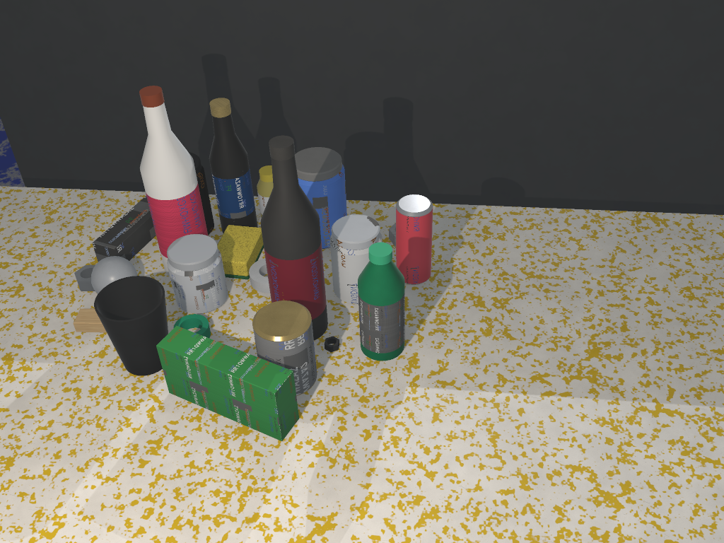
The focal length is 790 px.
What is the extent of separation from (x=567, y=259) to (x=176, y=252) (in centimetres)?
59.3

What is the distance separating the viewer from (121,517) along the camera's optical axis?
904 mm

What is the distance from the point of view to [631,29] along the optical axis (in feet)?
4.68

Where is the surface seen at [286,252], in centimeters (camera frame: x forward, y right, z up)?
(100.7, -9.6, 2.4)

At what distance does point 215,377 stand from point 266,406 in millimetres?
74

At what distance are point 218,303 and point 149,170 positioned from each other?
213 millimetres

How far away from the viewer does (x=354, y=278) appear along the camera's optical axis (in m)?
1.13

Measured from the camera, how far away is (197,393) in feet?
3.31

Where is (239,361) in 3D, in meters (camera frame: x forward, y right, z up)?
(0.964, -0.149, -0.109)

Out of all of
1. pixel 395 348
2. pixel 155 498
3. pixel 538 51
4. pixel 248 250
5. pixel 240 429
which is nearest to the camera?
pixel 155 498

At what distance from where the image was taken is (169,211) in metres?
1.14

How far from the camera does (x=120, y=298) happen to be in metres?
1.06

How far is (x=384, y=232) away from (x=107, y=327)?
1.589ft

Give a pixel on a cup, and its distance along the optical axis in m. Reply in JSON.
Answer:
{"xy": [136, 331], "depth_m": 1.008}

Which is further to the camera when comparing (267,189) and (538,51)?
(538,51)

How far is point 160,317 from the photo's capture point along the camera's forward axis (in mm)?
1026

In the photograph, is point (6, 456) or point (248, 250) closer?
point (6, 456)

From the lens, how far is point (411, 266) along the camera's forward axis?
3.845 feet
